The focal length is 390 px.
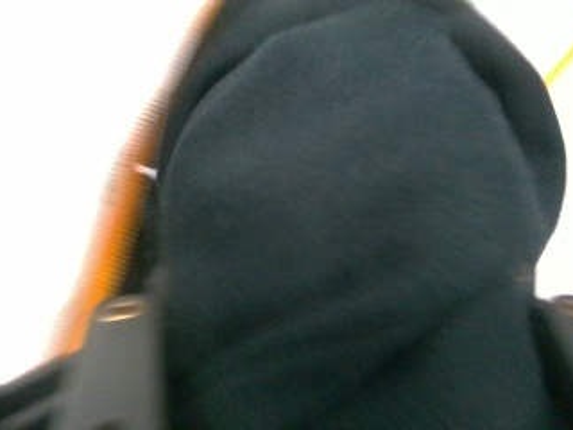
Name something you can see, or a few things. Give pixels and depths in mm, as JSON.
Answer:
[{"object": "black cloth", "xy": [357, 224], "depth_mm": 74}]

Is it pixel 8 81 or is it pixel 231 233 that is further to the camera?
pixel 8 81

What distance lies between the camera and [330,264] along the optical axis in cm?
7.4

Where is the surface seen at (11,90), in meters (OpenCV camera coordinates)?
(-0.103, -0.047, 0.146)

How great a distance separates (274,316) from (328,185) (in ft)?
0.090

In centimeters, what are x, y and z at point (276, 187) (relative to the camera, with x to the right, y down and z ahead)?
(-0.2, -0.5, 7.7)

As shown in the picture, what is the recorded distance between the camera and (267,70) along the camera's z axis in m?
0.084

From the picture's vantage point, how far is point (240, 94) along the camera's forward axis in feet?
0.278

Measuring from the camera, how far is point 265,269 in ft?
0.251

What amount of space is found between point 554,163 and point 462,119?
3.1 cm

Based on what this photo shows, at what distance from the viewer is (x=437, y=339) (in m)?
0.070

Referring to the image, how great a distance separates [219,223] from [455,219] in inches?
1.83

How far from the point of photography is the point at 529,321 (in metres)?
0.072

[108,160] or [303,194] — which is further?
[108,160]

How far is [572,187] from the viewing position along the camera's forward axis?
7.90 inches

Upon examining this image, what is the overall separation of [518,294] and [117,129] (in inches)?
5.65

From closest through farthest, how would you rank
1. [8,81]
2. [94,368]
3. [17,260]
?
1. [94,368]
2. [17,260]
3. [8,81]

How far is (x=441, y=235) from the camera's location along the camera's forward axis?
73 millimetres
